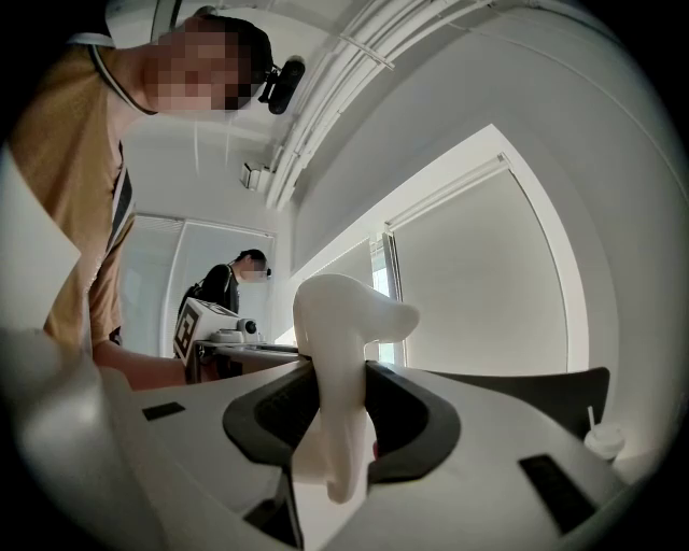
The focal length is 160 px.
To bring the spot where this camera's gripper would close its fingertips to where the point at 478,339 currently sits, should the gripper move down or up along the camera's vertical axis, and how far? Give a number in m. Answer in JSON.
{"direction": "down", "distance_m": 0.183}

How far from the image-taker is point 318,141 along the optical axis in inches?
49.74

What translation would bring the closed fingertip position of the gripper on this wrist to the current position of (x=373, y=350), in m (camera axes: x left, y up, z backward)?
(-0.177, -0.366, -0.796)

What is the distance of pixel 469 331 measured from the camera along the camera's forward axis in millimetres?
540

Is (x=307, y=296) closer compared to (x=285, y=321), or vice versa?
(x=307, y=296)

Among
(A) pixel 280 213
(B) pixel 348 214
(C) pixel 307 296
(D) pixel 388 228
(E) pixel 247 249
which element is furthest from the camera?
(A) pixel 280 213

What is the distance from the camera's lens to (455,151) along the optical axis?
469mm

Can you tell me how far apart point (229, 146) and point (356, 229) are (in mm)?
2630

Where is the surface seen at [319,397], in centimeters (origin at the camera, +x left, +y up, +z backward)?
(1.6, -7.8, -9.3)

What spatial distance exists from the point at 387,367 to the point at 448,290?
70.6 centimetres

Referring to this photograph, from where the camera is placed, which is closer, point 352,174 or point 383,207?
point 383,207

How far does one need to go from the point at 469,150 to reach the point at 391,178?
391 mm

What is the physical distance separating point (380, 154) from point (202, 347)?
1.179 meters

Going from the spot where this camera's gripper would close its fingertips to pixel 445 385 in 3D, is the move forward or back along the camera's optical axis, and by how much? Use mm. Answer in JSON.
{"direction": "back", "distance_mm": 46}

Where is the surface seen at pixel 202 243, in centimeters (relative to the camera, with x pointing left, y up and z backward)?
(162.0, 40.5, -150.7)

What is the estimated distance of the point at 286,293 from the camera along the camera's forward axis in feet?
6.631

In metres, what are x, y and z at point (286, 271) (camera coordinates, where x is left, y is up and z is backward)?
(0.760, 0.096, -2.101)

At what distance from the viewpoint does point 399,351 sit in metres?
0.814

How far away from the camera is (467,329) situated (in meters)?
0.550

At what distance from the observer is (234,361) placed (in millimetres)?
126

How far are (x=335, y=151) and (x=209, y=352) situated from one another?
6.480ft

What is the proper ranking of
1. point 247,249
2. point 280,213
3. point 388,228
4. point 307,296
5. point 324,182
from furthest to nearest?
point 280,213
point 247,249
point 324,182
point 388,228
point 307,296

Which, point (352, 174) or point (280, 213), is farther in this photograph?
point (280, 213)

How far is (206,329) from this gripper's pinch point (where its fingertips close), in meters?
0.164

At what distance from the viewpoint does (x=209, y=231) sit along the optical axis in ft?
5.168

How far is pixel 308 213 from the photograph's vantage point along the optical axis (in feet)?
6.235

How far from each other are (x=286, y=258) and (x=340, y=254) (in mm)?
1075
